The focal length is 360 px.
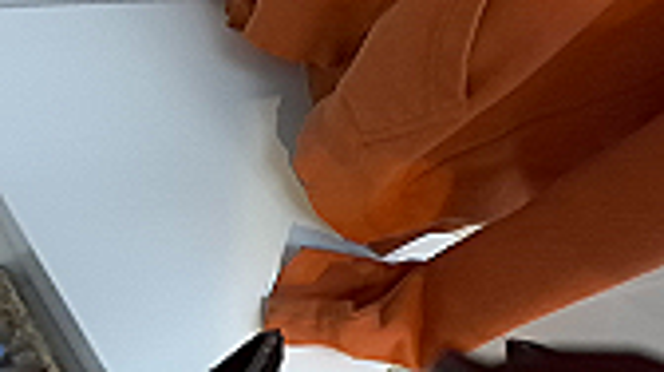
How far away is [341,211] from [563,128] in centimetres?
18.8

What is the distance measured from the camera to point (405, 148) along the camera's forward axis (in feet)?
0.818

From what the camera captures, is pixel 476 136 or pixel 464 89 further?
pixel 476 136

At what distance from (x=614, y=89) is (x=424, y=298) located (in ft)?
0.670

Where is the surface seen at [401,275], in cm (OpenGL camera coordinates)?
(7.2, -7.7, -34.4)

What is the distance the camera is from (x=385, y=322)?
0.959 feet

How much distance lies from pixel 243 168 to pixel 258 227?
0.198 feet

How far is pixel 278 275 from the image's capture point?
326 millimetres

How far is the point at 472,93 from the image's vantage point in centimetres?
19.8

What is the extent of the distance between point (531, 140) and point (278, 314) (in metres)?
0.247

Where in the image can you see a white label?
[428, 247]

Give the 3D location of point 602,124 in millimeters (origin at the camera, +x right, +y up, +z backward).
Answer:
(194, 50, -248)

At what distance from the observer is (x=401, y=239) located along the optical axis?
1.229 ft

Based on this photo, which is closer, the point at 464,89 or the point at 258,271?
the point at 464,89

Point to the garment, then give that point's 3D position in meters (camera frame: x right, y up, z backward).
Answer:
[476,148], at (0.120, 0.038, -0.286)

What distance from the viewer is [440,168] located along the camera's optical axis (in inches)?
11.95

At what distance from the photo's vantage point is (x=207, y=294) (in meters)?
0.287

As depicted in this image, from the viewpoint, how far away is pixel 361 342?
0.293m
